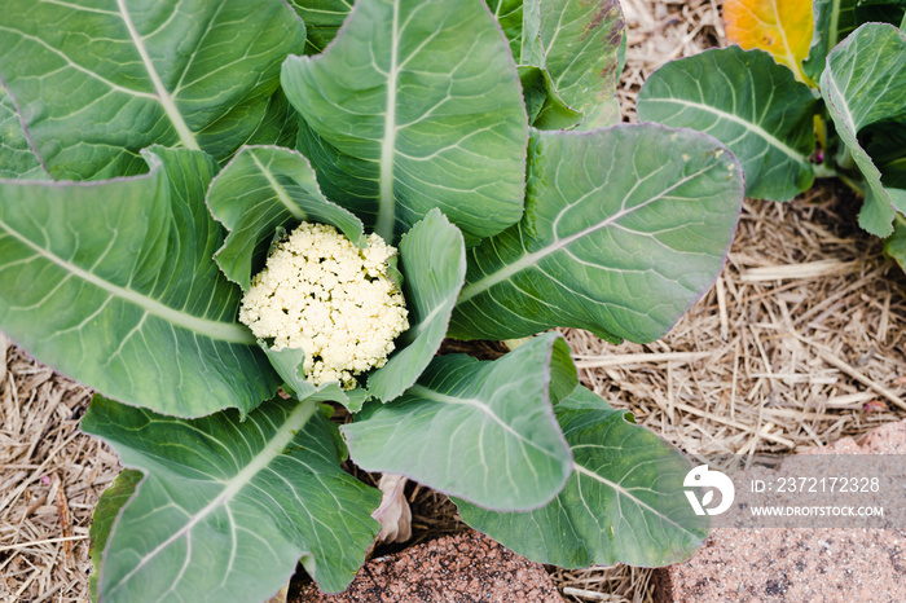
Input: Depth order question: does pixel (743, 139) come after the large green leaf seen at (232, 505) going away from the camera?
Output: yep
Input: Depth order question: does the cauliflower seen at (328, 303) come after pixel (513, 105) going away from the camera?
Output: yep
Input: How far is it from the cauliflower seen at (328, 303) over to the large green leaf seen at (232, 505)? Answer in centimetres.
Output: 16.2
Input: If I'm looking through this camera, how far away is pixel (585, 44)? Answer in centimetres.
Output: 76.0
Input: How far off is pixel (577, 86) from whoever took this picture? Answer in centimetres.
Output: 77.2
